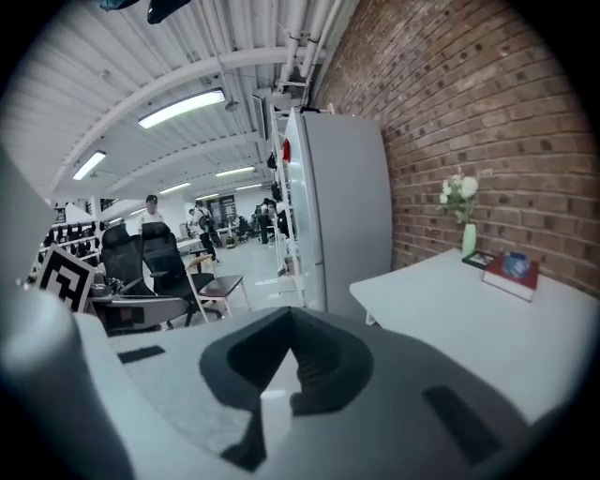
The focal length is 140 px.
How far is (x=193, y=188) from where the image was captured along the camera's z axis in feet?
10.91

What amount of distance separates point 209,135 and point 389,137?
3140 mm

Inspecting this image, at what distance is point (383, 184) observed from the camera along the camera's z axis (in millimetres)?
731

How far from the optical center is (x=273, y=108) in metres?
1.01

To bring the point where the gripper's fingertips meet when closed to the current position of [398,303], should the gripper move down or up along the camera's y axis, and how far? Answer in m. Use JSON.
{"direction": "down", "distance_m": 0.096}

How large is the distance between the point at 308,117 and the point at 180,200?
4232 mm

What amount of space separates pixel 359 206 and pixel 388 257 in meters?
0.41

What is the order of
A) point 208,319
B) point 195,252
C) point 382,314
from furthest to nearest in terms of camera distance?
point 195,252 > point 208,319 > point 382,314

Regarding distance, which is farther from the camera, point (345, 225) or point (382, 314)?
point (345, 225)

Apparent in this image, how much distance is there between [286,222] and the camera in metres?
1.26

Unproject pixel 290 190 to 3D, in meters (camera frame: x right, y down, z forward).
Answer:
(-0.025, -0.396, 1.098)

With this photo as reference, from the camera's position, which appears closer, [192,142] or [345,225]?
[345,225]

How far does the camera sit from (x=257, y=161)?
3541mm

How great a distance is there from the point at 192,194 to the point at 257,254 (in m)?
2.49

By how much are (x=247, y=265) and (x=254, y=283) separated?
87.3 centimetres

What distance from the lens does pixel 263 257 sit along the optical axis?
3.17m

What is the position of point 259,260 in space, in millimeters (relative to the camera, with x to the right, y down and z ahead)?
(-742, 436, 3030)

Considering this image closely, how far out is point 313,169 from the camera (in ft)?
2.15

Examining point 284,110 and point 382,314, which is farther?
point 284,110

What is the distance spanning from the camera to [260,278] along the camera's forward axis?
7.060 ft

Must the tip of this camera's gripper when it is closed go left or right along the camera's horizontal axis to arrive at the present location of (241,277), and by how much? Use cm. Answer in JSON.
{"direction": "left", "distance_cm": 51.3}

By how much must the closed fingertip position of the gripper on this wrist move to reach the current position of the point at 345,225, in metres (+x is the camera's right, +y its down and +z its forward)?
(0.288, -0.133, 0.629)

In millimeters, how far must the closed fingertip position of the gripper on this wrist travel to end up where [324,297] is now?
778

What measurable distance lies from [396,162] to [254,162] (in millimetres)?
3701

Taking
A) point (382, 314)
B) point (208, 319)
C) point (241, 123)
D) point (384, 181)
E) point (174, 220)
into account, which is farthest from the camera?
point (174, 220)

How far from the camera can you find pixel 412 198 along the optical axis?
2.157ft

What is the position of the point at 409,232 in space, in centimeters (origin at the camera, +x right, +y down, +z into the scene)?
(70.5, -4.4, 72.3)
